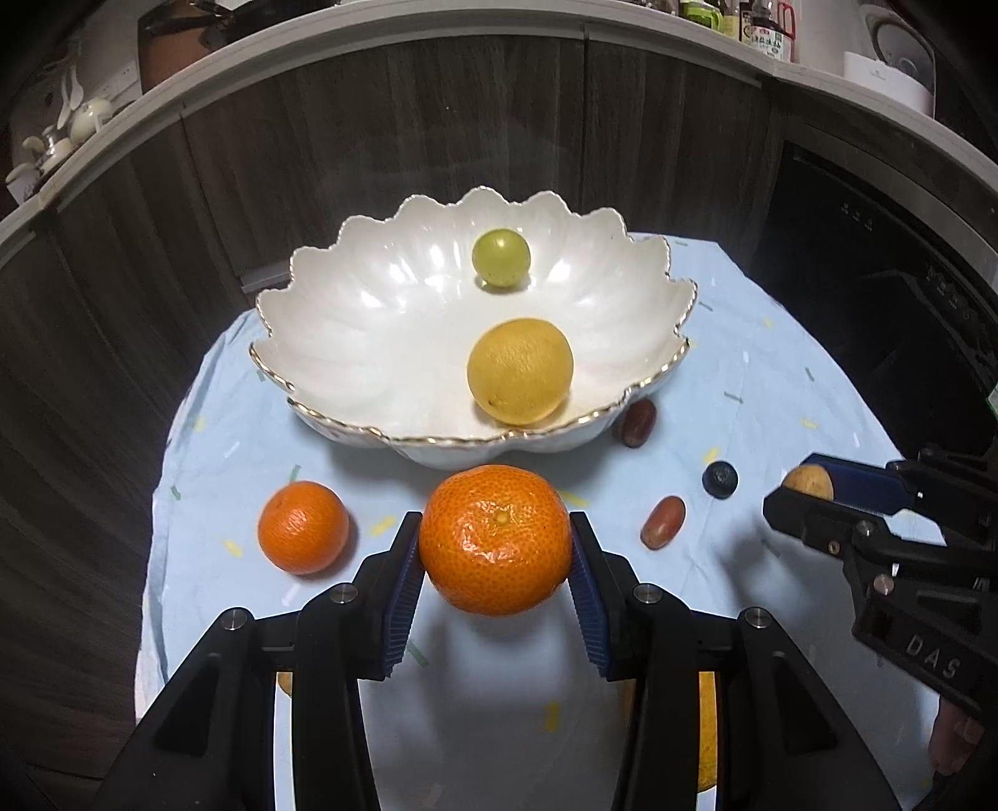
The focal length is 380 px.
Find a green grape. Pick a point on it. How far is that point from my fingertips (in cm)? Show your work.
Where the fingertips would meet: at (494, 524), depth ≈ 13.1 cm
Green grape: at (501, 257), depth ≈ 27.7 cm
Ahead = object depth − fingertip depth = 27.7 − 13.1 = 14.6 cm
Right of the fingertips ≈ 0.5 cm
Down from the fingertips ≈ -16.4 cm
Total distance = √(ahead² + right² + down²) = √(14.6² + 0.5² + (-16.4)²) = 22.0 cm
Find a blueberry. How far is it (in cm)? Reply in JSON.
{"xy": [720, 481], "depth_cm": 18.6}
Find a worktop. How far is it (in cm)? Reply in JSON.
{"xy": [779, 387], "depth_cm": 23.4}
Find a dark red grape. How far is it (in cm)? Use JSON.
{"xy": [639, 423], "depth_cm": 21.0}
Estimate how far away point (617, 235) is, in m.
0.270
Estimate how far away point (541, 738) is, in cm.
12.0
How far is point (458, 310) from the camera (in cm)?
29.3
